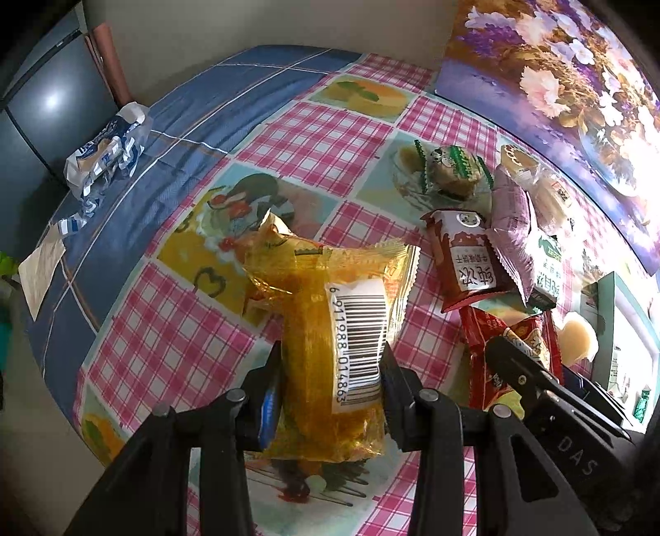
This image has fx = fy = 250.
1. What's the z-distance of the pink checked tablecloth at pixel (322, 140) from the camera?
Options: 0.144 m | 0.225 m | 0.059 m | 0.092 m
0.225 m
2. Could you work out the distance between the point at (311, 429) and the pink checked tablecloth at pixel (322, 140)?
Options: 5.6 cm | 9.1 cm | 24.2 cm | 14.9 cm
24.2 cm
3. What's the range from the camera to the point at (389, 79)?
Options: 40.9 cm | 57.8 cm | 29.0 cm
29.0 cm
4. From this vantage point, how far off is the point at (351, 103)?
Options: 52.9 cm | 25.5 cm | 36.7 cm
25.5 cm
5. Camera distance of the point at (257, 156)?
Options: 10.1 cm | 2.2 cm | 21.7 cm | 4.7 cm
21.7 cm
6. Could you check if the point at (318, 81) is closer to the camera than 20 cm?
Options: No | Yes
No
